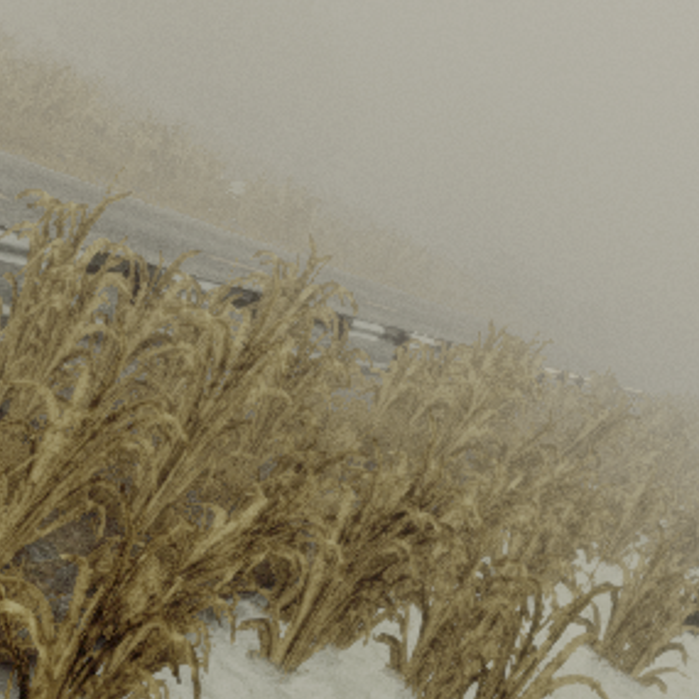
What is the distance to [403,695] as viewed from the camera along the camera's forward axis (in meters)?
5.90

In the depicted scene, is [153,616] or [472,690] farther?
[472,690]

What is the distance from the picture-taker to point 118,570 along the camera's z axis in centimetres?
323

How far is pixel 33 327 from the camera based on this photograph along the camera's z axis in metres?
5.86

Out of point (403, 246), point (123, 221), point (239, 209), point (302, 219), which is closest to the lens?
point (123, 221)

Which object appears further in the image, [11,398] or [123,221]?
[123,221]

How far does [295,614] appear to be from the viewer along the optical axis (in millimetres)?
5276

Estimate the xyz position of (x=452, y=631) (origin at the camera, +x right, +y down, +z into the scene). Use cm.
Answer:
(79, 204, 575)

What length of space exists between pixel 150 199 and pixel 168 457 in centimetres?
1494

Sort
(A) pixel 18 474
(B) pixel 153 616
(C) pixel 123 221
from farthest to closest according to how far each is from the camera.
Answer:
(C) pixel 123 221 > (A) pixel 18 474 > (B) pixel 153 616

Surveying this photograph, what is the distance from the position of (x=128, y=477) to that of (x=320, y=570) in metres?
1.87

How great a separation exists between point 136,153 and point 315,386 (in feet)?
52.1

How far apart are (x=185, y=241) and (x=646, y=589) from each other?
417 inches

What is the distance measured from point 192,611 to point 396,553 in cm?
175

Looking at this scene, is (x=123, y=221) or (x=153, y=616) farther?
(x=123, y=221)

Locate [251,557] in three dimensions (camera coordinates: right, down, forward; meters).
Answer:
(-0.48, 1.08, 4.23)

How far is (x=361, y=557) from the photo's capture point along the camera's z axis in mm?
5221

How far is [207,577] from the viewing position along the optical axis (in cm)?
443

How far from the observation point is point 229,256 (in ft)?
52.6
